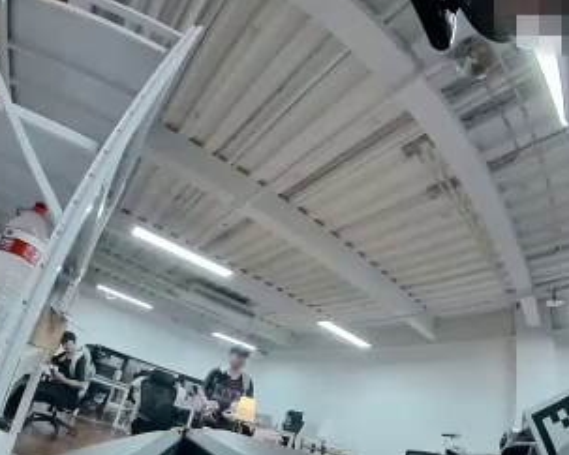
The camera sees pixel (372,305) at a depth of 451 cm.
The estimated depth of pixel (196,215) from the camera is 326 cm.
The distance from the camera to pixel (158,47) is 71 cm.
